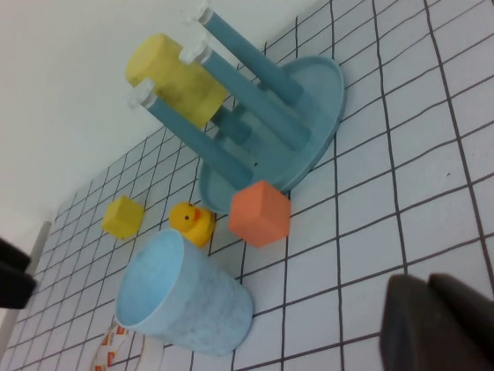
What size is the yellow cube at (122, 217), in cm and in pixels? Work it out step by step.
True size ≈ 4.3 cm
Edge pixels: (114, 235), (131, 201)
Size in pixels = √((131 - 114)² + (235 - 201)²) = 38 px
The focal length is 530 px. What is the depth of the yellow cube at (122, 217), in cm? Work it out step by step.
Distance = focal length × true size / size in pixels = 530 × 4.3 / 38 = 60.0 cm
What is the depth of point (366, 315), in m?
0.303
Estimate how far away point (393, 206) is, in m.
0.329
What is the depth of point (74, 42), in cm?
62.1
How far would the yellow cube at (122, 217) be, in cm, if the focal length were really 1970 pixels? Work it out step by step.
Distance = focal length × true size / size in pixels = 1970 × 4.3 / 38 = 222.9 cm
